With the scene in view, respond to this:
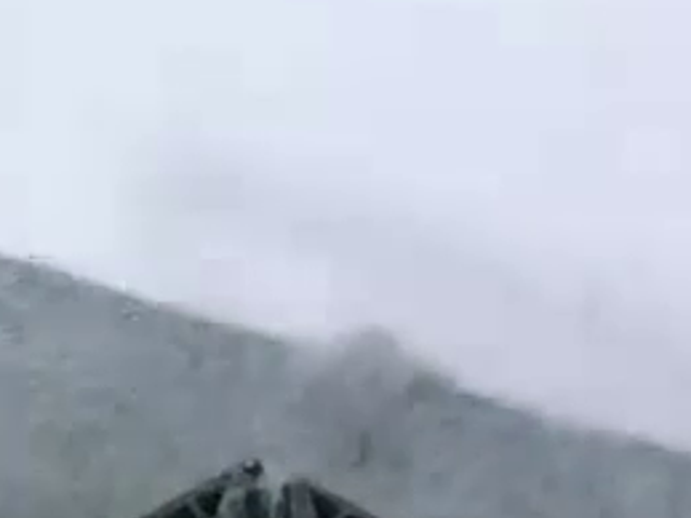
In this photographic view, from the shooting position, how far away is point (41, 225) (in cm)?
37.6

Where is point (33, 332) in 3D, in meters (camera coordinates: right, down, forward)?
(-0.082, 0.019, 0.318)

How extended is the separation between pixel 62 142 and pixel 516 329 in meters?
0.14

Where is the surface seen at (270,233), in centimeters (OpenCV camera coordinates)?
(-2.1, -0.7, 33.7)

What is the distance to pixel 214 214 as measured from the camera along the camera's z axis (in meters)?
0.34

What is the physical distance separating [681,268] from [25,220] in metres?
0.20

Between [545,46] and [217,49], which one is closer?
[545,46]

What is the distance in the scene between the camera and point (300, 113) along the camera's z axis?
1.020 feet

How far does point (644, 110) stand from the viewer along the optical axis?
0.890 feet

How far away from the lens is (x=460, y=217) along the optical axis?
309mm

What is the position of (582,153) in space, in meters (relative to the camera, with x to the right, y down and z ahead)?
(0.056, -0.025, 0.285)

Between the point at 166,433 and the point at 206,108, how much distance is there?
0.09 m

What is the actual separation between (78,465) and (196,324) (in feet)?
0.17

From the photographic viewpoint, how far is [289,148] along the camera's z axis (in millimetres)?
319

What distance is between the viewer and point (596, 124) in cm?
27.8

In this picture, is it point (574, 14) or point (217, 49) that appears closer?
point (574, 14)

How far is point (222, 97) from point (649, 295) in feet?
0.40

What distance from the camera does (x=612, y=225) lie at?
11.56 inches

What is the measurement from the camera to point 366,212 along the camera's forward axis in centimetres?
31.9

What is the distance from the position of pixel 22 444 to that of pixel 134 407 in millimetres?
28
